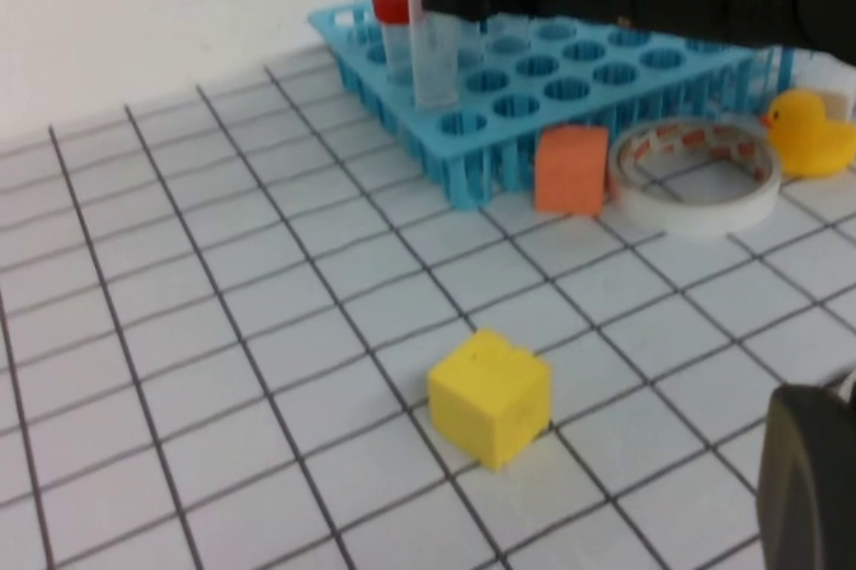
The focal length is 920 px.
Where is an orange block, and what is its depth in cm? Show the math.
Position in the image: (571, 151)
Edges: (567, 213), (573, 125)
Size in pixels = sqrt((573 - 567)^2 + (213 - 125)^2) = 88 px
True size ≈ 4.8 cm
Depth = focal length * true size / size in pixels = 920 * 4.8 / 88 = 50.2 cm
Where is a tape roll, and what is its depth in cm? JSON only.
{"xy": [645, 140], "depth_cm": 53.5}
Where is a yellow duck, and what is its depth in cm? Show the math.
Position in the image: (817, 147)
Edges: (789, 89), (834, 173)
Size in pixels = sqrt((834 - 789)^2 + (173 - 89)^2) = 95 px
True size ≈ 5.3 cm
Depth = focal length * true size / size in pixels = 920 * 5.3 / 95 = 51.3 cm
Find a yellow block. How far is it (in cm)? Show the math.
Position in the image: (491, 385)
Edges: (448, 439), (532, 355)
Size in pixels = sqrt((532 - 448)^2 + (439 - 355)^2) = 119 px
True size ≈ 4.9 cm
Depth = focal length * true size / size in pixels = 920 * 4.9 / 119 = 37.9 cm
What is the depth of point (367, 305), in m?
0.443
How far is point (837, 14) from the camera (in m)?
0.331
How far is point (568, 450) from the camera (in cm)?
36.7
